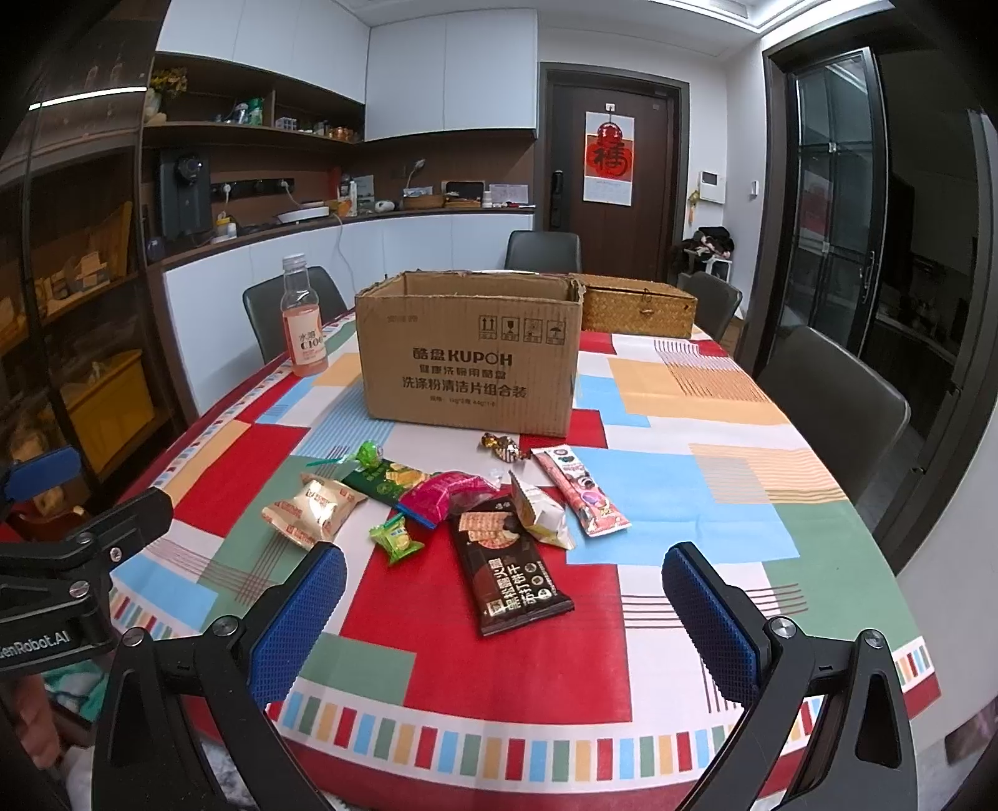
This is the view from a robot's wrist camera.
Q: Standing equally far from each, which of the open box at column 468, row 369 or the dark packet at column 509, row 568 would call for the longer focal length to fill the shot?
a: the dark packet
b: the open box
A: a: the dark packet
Q: Set down on a tray, which would leave more free space on it, the dark packet at column 509, row 568 or the open box at column 468, row 369?
a: the open box
b: the dark packet
A: b: the dark packet
